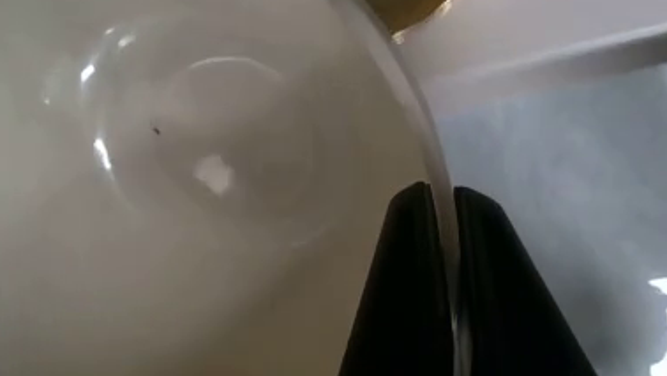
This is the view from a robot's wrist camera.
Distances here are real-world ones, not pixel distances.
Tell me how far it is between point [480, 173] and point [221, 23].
Between point [480, 173] and point [221, 23], the distance is 0.526 meters.
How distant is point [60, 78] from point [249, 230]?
Point [249, 230] and point [60, 78] sit about 0.069 meters from each other.
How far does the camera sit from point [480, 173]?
As far as I can tell, point [480, 173] is 0.651 meters from the camera.
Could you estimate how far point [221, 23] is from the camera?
Along the camera's viewing axis, point [221, 23] is 0.166 meters out.
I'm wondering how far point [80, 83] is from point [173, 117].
The segment joining point [173, 117] and point [80, 83] has a length of 0.027 meters.
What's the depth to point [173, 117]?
Point [173, 117] is at a depth of 0.184 meters.
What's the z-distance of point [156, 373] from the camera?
From the lens, point [156, 373] is about 0.175 meters away.
